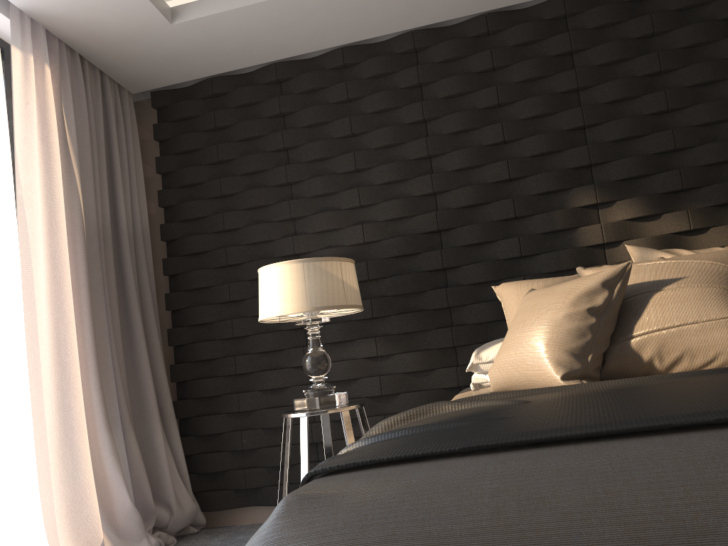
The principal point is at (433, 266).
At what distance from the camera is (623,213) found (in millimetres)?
3030

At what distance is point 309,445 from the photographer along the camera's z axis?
129 inches

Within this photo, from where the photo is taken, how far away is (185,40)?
3.18 meters

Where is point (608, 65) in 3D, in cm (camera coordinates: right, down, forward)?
(88, -101, 314)

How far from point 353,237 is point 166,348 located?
129 cm

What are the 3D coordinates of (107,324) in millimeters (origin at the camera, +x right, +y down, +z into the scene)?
(-1575, 280, 3030)

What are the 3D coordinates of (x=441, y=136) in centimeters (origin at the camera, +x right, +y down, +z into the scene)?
(5, -68, 327)

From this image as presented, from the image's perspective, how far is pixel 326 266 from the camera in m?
2.65

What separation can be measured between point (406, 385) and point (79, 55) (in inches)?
94.9

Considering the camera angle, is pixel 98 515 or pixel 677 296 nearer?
pixel 677 296

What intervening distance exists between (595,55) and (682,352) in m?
1.80

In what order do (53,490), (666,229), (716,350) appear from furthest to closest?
(666,229) > (53,490) > (716,350)

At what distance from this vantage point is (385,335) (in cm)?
324

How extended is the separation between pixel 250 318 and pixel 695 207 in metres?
2.35

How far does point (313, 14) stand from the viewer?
3095 mm

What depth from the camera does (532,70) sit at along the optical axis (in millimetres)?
3180

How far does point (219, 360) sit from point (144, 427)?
0.49 metres

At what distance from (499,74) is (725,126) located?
1.14 metres

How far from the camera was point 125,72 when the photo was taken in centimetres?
342

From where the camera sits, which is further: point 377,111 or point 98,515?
point 377,111

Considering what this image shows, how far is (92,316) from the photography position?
283 centimetres

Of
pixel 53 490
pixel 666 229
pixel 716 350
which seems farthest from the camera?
pixel 666 229

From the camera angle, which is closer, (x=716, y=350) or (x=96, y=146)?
(x=716, y=350)
